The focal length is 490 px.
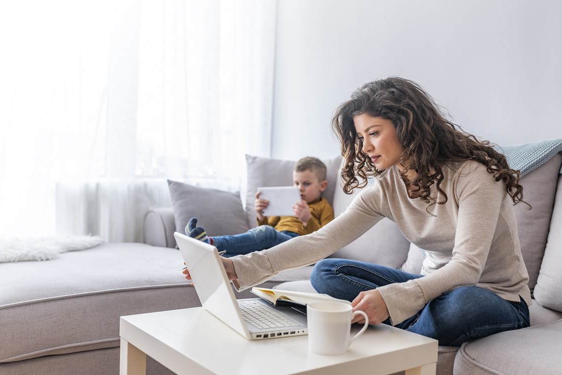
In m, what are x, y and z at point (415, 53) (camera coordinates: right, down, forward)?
(0.62, -0.62, 2.29)

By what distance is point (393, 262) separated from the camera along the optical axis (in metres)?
1.90

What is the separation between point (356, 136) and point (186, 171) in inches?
58.2

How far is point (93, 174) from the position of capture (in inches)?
95.2

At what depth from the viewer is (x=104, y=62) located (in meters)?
2.42

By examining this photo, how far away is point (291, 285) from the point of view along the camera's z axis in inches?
65.0

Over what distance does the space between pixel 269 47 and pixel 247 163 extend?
908 millimetres

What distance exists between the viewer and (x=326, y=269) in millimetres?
1277

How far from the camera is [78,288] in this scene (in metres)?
1.40

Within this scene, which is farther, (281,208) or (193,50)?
(193,50)

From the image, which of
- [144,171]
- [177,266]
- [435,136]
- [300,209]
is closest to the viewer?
[435,136]

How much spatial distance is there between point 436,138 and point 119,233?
1.79 m

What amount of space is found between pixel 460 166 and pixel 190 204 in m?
1.32

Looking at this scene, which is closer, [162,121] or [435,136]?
[435,136]

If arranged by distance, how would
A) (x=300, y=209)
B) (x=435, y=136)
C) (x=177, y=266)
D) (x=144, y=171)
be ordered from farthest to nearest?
(x=144, y=171), (x=300, y=209), (x=177, y=266), (x=435, y=136)

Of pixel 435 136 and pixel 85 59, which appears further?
pixel 85 59

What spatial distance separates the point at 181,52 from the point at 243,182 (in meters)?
0.82

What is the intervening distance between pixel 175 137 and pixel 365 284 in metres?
1.70

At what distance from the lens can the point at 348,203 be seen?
2.20m

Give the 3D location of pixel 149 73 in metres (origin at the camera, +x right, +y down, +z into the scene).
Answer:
(-0.69, -0.60, 2.58)

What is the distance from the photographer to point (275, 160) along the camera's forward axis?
2.58m

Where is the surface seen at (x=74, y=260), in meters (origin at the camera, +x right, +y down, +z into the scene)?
(-0.77, 0.27, 1.83)

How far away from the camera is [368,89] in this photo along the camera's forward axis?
1325mm
